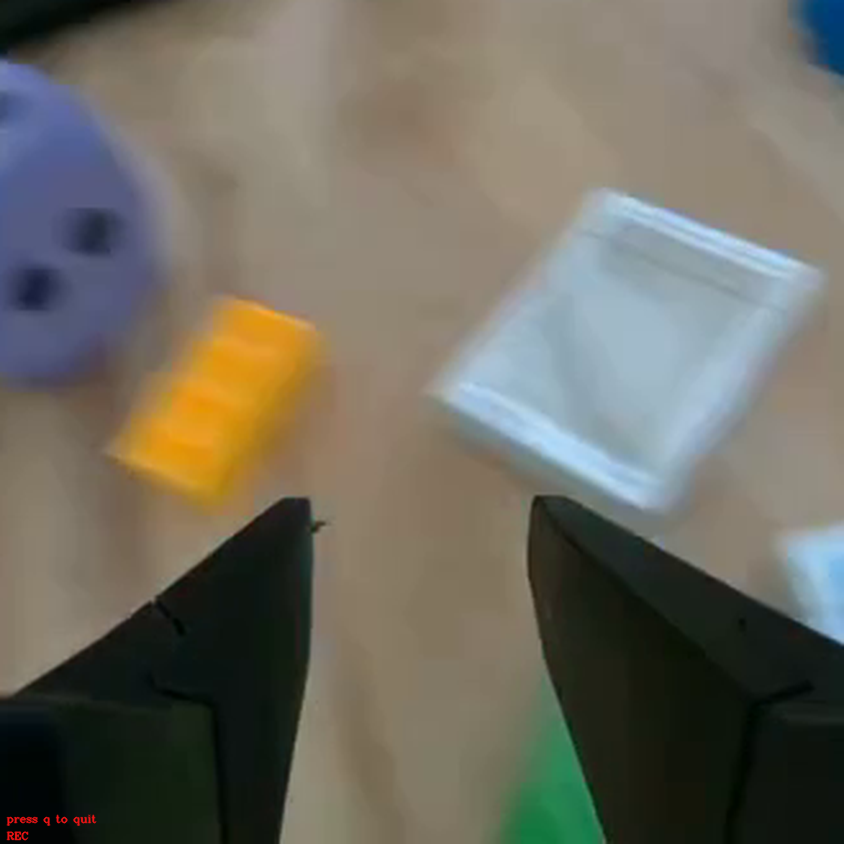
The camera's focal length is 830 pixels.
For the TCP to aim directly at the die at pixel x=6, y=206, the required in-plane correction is 10.8cm to the left and 2.0cm up.
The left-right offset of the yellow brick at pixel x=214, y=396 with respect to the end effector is 4.8cm to the left.
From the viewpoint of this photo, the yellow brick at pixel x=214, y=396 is 25.0cm away.
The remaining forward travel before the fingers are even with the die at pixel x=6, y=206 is 15.1cm.
